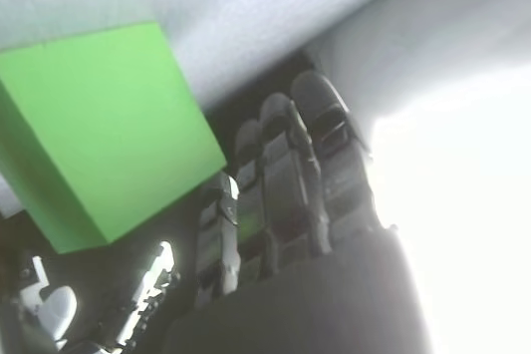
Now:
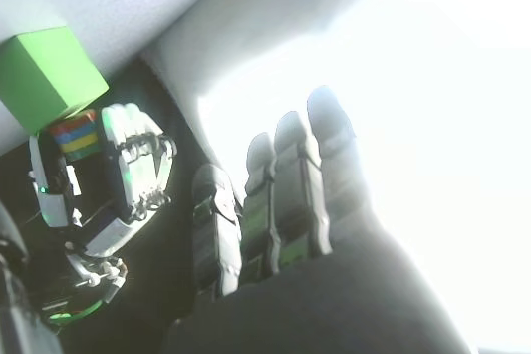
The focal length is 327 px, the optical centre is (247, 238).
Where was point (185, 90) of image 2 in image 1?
[359, 104]
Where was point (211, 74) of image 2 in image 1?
[413, 87]
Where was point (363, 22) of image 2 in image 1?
out of view
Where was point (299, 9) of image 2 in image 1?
out of view
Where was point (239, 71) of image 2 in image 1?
[473, 88]
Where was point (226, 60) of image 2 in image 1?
[452, 67]
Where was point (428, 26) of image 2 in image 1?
out of view
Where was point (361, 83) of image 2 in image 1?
out of view
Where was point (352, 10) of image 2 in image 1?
out of view
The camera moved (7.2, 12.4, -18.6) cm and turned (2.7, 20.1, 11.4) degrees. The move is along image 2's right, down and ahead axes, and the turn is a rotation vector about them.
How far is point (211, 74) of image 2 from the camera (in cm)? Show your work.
Same point in image 1: (413, 87)
Lens distortion: small
Corrected for the turn = (413, 87) rotated by (-2.7, -20.1, -11.4) degrees = (258, 102)
Disparity in x = 258 − 211 = 47 px
Pixels from centre = 258 − 247 = 11 px
Depth = (focal length × move right − pixels from centre × move ahead) / disparity = (327 × 7.2 − 11 × (-18.6)) / 47 = (2354.4 − (-204.6)) / 47 = 2559 / 47 = 54.4 cm
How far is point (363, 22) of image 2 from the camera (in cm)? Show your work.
Same point in image 1: out of view, so can't triangulate
Depth by eye ≈ 41.4 cm
